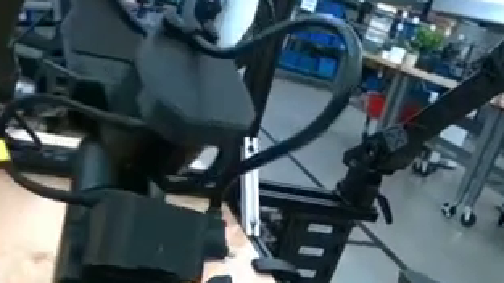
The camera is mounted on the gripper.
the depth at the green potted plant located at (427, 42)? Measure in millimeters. 5184
